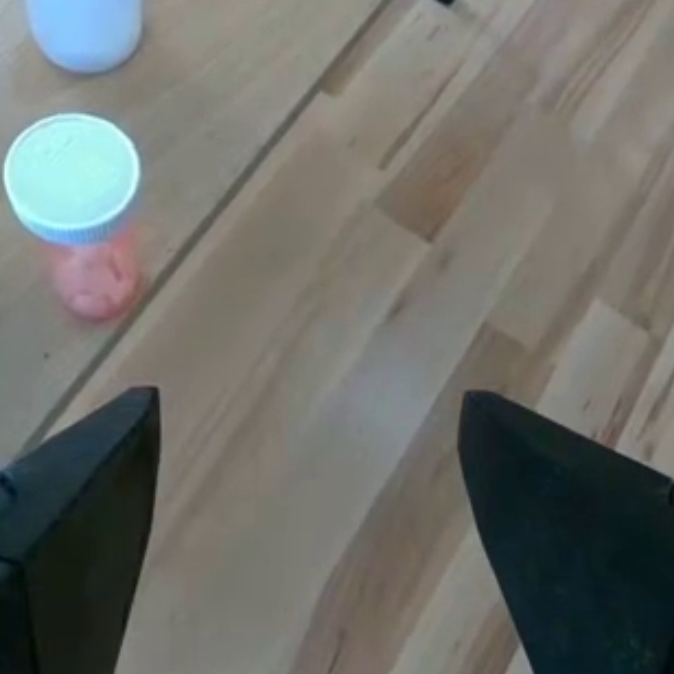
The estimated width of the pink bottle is 21 millimeters.
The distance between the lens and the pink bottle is 141 millimeters.
